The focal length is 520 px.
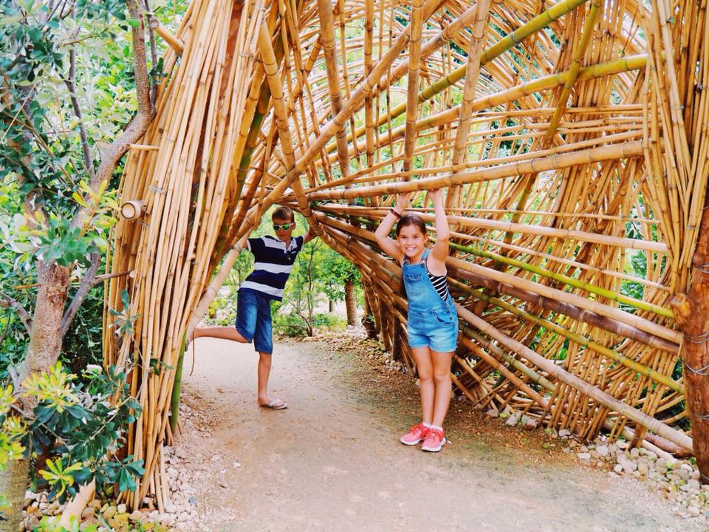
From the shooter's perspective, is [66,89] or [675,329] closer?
[66,89]

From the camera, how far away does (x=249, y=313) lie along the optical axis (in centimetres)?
298

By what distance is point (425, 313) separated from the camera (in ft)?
8.48

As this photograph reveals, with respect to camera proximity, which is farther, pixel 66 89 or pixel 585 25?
pixel 585 25

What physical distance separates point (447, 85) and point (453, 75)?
0.17 ft

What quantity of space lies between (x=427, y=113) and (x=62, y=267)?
3234 mm

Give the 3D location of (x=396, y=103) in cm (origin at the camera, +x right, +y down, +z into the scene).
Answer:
(35, -137, 441)

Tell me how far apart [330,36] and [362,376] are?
8.13ft

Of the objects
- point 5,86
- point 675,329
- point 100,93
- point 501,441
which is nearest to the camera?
point 5,86

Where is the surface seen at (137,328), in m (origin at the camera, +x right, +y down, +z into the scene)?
(-0.72, 0.21, 1.73)

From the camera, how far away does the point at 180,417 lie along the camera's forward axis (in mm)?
2654

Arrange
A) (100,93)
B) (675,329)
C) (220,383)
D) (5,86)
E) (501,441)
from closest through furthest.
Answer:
(5,86)
(100,93)
(675,329)
(501,441)
(220,383)

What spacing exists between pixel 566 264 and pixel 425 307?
0.69 metres

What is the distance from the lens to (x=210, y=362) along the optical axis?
3.89 metres

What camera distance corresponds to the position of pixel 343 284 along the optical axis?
5.47 m

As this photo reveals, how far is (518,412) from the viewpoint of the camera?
9.34ft

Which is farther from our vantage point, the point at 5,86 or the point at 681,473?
the point at 681,473

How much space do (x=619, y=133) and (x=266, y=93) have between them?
4.49 feet

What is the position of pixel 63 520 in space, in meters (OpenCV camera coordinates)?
(-0.90, 0.78, 1.61)

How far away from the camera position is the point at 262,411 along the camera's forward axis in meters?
2.91

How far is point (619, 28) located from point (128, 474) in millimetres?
2311

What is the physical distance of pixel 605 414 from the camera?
8.29ft

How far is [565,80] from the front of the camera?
2.01 metres
